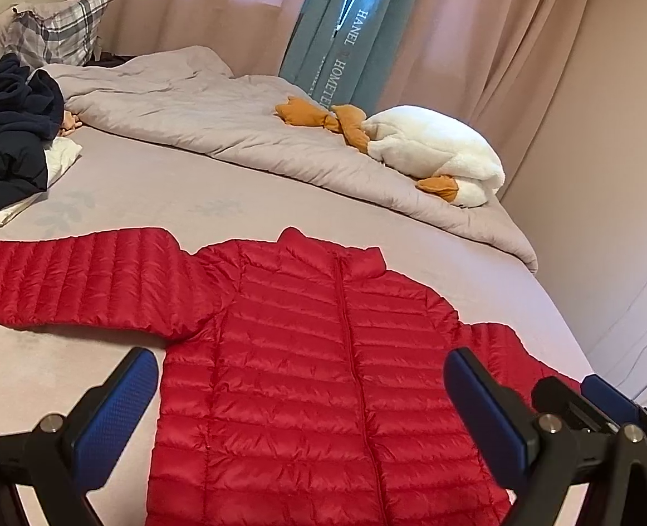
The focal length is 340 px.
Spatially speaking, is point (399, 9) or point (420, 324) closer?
point (420, 324)

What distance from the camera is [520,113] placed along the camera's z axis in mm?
1409

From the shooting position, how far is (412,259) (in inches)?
28.84

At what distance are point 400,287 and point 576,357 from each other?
0.554 meters

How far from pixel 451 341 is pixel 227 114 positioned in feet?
2.644

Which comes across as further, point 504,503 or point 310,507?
point 504,503

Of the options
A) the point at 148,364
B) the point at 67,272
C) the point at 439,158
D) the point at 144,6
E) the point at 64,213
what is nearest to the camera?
the point at 148,364

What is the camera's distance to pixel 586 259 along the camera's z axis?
3.531ft

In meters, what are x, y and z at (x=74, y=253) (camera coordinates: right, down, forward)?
(-0.314, -0.010, 0.348)

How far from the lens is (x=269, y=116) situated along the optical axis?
3.310ft

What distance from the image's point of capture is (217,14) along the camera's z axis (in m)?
1.140

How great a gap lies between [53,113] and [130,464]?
77.3cm

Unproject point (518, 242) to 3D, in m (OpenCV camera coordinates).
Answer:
(0.627, -0.063, 0.971)

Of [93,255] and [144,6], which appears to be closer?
[93,255]

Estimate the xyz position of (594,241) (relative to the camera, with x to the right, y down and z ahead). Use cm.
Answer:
(109.1, -7.5, 104.8)

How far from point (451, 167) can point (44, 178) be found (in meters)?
0.999

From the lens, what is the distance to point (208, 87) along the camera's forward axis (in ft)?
3.486

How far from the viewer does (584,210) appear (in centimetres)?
113.3

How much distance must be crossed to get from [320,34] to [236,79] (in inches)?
16.10

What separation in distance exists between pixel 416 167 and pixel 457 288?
427mm

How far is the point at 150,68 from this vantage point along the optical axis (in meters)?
0.972

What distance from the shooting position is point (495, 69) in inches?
50.44

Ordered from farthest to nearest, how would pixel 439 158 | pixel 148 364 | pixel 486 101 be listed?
1. pixel 486 101
2. pixel 439 158
3. pixel 148 364
